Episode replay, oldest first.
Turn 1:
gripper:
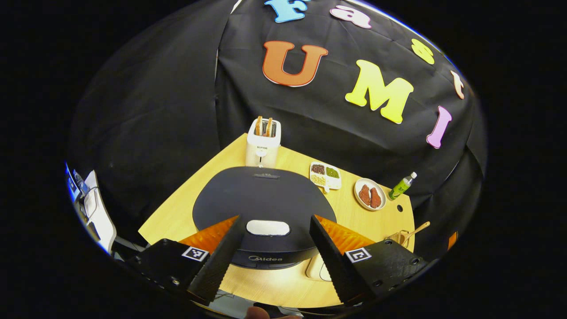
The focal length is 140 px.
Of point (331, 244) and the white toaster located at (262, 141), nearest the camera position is point (331, 244).
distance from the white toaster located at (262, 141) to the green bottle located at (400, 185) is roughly 0.650 m
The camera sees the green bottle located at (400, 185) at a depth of 0.481 m.
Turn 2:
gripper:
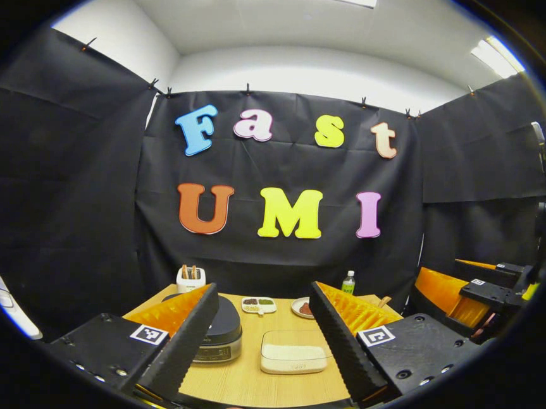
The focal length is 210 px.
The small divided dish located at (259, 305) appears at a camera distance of 0.797 m.
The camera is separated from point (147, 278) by 0.935 m.
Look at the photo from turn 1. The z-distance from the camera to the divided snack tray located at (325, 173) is 0.605 m.
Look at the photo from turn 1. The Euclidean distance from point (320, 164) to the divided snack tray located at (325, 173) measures 0.068 m.
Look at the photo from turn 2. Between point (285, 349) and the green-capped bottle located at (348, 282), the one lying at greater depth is the green-capped bottle located at (348, 282).
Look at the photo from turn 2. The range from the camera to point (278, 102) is 1.062 m.
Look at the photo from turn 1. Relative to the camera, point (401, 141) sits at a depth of 0.549 m.
